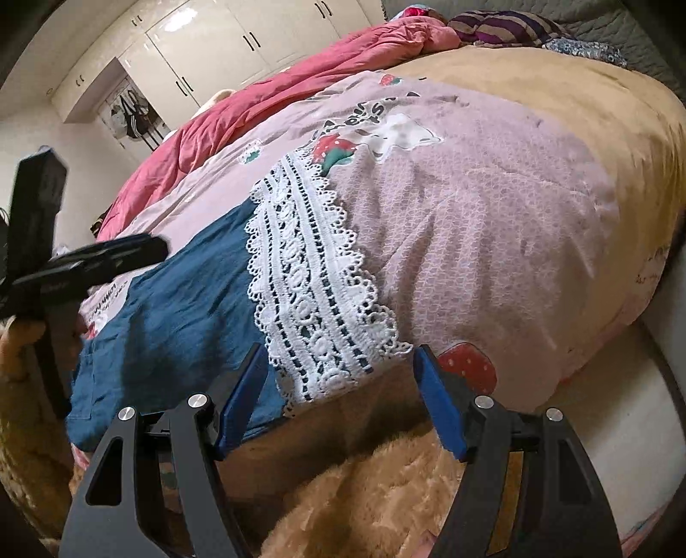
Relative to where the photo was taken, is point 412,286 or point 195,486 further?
point 412,286

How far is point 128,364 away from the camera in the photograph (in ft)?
0.595

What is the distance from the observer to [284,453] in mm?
129

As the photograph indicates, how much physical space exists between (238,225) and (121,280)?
0.411 meters

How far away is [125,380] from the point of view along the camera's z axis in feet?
0.567

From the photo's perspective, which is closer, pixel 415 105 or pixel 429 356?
pixel 429 356

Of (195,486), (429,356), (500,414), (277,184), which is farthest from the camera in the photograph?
(277,184)

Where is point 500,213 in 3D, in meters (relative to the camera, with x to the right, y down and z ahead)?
(0.087, -0.038, 0.121)

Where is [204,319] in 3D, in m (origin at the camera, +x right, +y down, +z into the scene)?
(-0.096, 0.026, 0.166)

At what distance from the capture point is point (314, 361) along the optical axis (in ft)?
0.379

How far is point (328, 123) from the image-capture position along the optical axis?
1.038 ft

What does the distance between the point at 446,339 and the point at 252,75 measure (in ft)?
9.515

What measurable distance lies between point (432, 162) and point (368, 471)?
18.9 cm

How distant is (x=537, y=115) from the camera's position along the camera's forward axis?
145 mm

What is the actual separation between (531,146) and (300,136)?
324 millimetres

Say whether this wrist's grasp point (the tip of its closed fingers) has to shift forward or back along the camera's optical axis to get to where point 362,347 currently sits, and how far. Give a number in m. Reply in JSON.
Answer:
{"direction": "back", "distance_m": 0.028}

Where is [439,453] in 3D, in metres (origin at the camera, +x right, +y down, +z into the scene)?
(0.043, 0.074, 0.091)

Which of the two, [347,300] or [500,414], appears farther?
[347,300]

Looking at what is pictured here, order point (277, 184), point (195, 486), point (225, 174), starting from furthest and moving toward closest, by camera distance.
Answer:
point (225, 174)
point (277, 184)
point (195, 486)

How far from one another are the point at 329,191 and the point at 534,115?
0.650 feet

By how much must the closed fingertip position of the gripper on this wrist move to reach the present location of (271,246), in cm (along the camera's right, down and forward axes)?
(-4.4, -5.9, 2.8)

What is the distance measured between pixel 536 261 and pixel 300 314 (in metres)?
0.126

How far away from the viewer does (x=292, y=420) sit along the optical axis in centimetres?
13.1

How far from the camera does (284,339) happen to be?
125 mm

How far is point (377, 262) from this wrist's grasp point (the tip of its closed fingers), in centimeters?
5.1

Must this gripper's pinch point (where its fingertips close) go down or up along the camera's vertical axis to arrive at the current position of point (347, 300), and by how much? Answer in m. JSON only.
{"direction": "up", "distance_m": 0.029}

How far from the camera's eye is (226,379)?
3.25 inches
